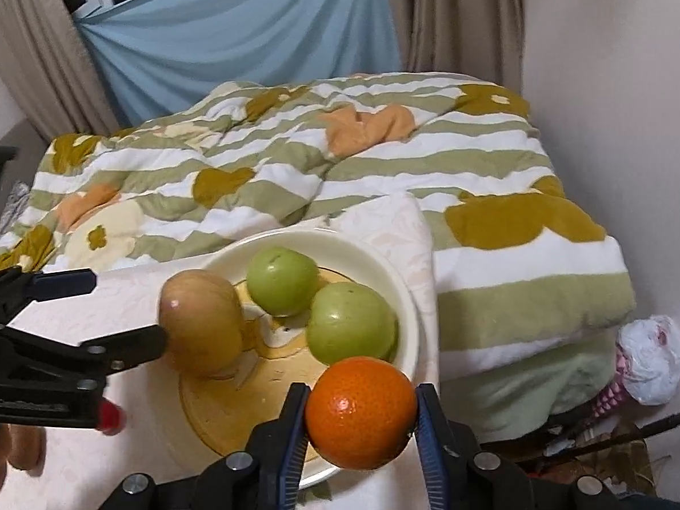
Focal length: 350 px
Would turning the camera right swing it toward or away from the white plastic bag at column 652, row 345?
toward
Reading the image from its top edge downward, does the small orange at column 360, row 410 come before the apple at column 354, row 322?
no
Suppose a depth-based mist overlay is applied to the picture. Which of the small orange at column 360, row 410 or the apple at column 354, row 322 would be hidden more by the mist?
the apple
